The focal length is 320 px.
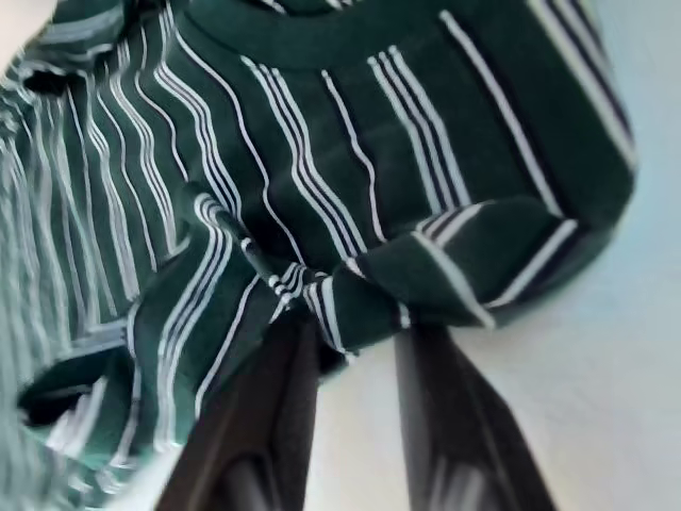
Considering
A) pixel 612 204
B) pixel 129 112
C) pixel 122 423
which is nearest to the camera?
pixel 612 204

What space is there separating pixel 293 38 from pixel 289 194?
62 mm

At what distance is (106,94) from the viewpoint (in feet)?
0.647

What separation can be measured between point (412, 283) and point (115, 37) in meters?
0.240

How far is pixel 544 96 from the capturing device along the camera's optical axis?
0.096 metres

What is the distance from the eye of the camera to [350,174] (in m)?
0.116

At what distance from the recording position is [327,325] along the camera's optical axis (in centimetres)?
8.1

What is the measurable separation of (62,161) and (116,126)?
58 millimetres

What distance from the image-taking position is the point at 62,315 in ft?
0.663

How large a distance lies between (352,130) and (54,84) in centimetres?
23.9

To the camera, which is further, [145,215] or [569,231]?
[145,215]

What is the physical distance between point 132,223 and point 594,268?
20.5 cm

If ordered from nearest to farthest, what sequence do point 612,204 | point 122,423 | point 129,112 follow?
point 612,204, point 122,423, point 129,112

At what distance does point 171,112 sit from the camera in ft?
0.540

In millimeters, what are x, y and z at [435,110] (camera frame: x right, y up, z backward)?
(30, 55, -107)

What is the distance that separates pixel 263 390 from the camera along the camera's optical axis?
6.1cm

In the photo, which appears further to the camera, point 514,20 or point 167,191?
point 167,191

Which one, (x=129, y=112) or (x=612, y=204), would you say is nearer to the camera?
(x=612, y=204)

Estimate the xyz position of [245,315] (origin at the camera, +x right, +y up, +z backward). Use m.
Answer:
(-0.036, -0.015, -0.114)

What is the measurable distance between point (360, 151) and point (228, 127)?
0.219 feet

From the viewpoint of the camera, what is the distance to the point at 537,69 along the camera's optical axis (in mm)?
96

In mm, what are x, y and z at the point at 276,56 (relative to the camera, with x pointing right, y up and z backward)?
(-29, 89, -132)

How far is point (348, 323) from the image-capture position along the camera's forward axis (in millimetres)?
80
